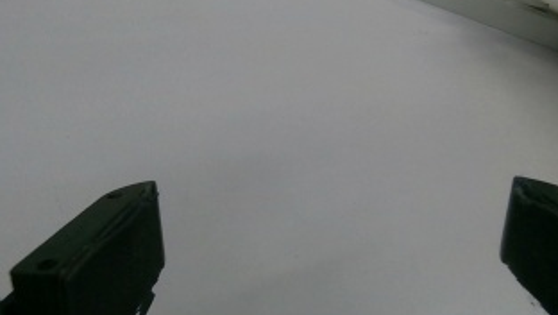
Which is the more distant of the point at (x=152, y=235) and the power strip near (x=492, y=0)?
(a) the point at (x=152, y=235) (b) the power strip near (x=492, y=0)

(b)

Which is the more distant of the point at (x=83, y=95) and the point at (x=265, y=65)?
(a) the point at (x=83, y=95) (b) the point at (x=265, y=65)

(b)

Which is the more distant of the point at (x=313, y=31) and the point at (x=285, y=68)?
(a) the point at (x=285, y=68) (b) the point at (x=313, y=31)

(b)

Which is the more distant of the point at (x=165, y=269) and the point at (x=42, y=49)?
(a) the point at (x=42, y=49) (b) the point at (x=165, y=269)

(a)

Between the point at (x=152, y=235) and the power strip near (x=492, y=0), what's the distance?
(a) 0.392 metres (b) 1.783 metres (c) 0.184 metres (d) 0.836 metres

(a)

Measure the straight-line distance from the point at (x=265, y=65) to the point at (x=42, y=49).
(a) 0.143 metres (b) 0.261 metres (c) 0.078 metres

(a)

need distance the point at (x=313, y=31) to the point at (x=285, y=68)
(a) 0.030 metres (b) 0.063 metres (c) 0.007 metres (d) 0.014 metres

(b)

